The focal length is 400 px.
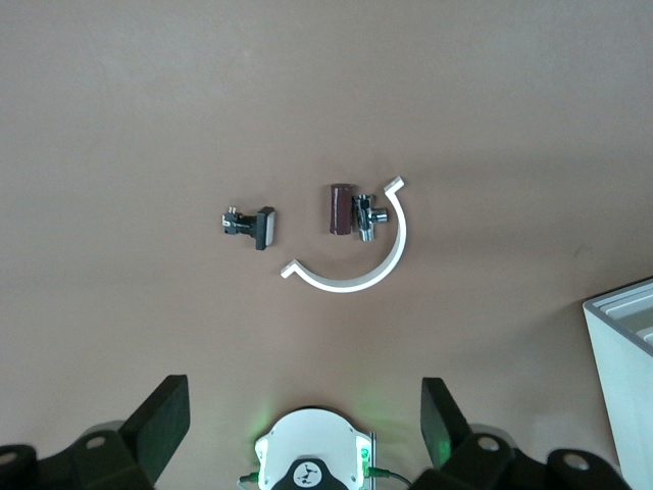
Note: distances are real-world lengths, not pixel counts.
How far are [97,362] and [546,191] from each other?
68.7 cm

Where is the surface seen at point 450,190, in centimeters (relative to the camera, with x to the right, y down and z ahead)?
(15.5, -7.6, 50.8)

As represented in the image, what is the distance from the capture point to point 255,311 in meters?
0.568

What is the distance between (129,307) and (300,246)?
266mm

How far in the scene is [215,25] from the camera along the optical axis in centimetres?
44.3

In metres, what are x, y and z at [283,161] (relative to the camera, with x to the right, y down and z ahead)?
(-0.058, -0.109, 0.495)

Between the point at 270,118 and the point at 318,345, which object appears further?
the point at 318,345

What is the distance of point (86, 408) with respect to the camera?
2.057ft

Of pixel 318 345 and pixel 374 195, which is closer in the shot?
pixel 374 195

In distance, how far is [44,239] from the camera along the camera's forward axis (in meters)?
0.530

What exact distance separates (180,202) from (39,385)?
388 mm

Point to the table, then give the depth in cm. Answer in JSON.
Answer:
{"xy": [304, 397], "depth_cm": 62.1}

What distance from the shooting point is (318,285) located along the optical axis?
531 mm

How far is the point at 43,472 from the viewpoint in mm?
102

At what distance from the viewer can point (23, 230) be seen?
1.723ft

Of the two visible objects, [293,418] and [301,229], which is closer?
[301,229]

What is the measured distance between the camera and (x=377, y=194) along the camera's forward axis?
20.04 inches

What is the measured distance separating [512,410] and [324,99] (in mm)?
555
